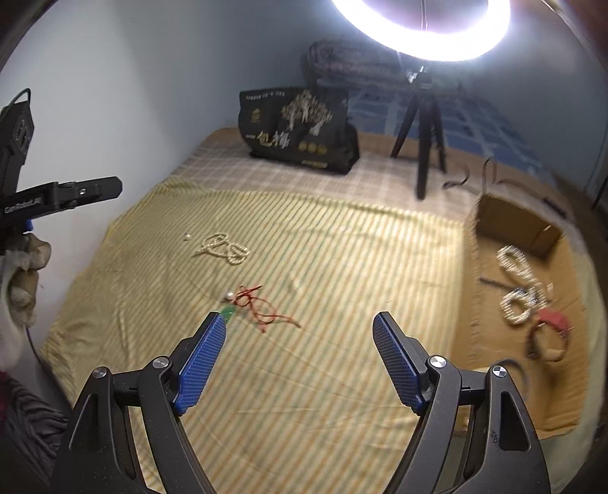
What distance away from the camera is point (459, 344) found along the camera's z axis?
0.152 meters

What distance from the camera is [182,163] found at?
0.503m

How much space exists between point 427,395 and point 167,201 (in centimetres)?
48.0

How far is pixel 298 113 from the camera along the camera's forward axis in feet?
1.119

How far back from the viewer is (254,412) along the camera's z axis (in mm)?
172

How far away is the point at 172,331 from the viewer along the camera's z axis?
0.763 feet

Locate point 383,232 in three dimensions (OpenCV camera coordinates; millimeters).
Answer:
(105, -25, 277)

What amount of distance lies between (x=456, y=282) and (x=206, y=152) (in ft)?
1.917

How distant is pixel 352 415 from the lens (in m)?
0.159

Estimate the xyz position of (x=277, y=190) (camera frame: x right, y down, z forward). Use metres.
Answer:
(-0.035, -0.100, 0.366)

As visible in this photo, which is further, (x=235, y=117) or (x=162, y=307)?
(x=235, y=117)

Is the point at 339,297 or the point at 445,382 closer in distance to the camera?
the point at 445,382

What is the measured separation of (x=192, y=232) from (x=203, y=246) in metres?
0.042

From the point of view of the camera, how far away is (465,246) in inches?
8.74

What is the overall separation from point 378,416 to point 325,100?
1.323 ft

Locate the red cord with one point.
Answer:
(262,306)

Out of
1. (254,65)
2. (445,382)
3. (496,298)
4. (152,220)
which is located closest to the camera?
(445,382)

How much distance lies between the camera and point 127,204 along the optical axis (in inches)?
15.96
